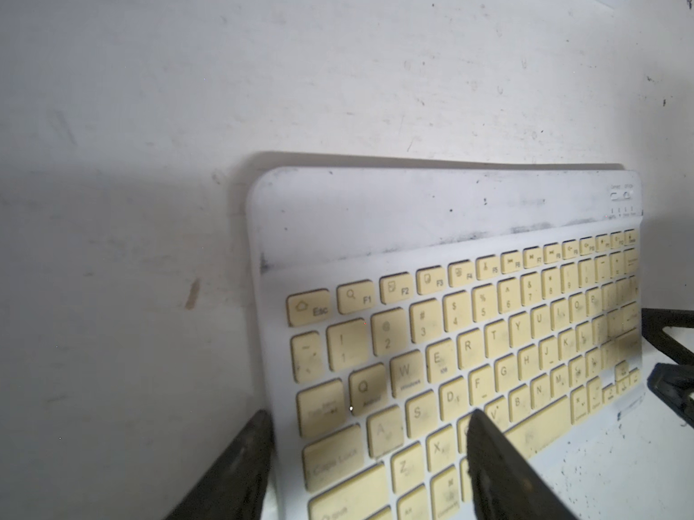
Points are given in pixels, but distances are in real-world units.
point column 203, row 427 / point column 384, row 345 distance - 2 in
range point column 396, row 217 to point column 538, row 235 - 3 in
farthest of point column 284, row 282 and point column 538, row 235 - Point column 538, row 235
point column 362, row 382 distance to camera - 4 in
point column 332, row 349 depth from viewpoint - 4 in
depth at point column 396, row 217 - 4 in
